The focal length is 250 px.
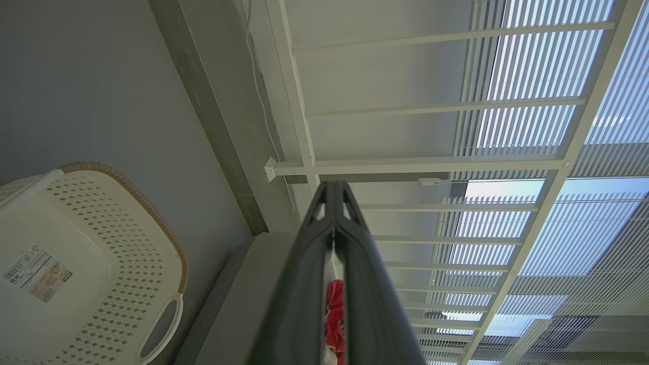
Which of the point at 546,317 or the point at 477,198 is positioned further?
the point at 546,317

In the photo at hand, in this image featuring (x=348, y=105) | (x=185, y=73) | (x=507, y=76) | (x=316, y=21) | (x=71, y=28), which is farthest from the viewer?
(x=348, y=105)

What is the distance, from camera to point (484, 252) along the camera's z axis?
3.707ft

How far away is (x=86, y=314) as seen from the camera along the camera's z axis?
0.39m

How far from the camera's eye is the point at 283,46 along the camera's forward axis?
67.3 centimetres

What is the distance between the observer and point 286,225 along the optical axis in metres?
1.12

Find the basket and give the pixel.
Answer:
[127,243]

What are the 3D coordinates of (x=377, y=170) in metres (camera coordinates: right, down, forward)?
(0.193, -0.010, 0.875)

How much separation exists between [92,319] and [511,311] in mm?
2046

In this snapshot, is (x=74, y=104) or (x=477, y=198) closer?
(x=74, y=104)

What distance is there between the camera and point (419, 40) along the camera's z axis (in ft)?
1.99

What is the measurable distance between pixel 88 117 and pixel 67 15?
6.64 inches

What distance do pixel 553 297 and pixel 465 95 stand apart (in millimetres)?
1470

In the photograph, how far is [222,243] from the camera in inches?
30.75

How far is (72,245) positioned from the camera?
0.38m

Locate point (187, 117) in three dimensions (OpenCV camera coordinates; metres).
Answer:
(-0.359, -0.148, 0.648)

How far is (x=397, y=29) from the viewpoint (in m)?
0.83

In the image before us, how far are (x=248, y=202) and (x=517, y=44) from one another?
959 mm
